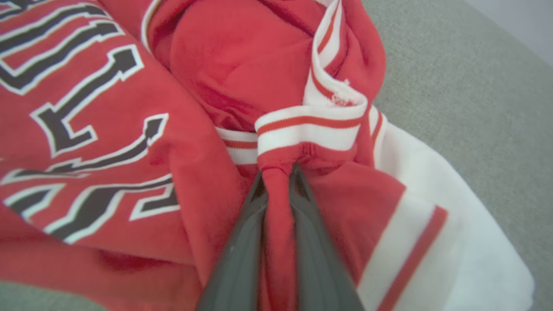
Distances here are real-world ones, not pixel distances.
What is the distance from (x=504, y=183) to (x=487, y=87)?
79mm

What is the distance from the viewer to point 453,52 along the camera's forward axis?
6.43 inches

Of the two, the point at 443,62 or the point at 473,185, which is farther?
the point at 443,62

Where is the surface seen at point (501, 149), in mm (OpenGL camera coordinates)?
(158, 11, -139)

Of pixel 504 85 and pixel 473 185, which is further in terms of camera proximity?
pixel 504 85

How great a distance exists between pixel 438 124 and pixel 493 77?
8.4 centimetres

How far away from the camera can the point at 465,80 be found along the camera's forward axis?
155mm

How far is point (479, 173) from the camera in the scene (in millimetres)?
130

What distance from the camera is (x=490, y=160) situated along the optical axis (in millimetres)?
134

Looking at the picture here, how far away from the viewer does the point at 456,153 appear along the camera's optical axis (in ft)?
0.433

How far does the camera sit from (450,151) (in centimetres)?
13.2

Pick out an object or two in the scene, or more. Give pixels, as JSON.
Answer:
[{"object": "ribbed striped band", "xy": [311, 125]}, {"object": "jersey", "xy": [225, 65]}]

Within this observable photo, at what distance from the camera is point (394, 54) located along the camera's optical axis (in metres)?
0.152

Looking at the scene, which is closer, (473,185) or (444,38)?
(473,185)

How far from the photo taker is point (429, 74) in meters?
0.151

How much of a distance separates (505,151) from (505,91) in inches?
2.37

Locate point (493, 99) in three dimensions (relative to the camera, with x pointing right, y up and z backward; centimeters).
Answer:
(16.8, 5.1, -15.3)
